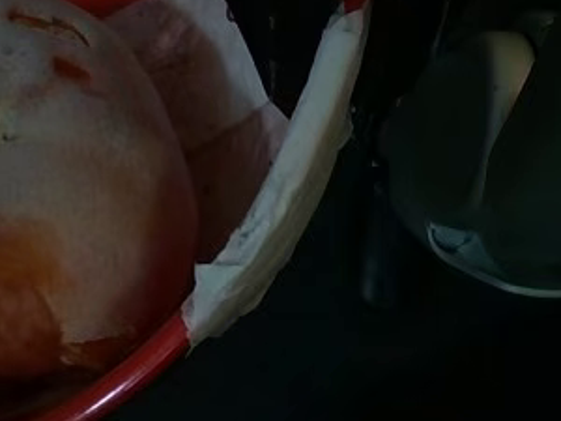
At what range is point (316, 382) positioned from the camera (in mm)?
662

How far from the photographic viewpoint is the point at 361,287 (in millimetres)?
656

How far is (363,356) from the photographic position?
2.188 ft

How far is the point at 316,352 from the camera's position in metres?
0.66

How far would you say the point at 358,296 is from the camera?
658mm
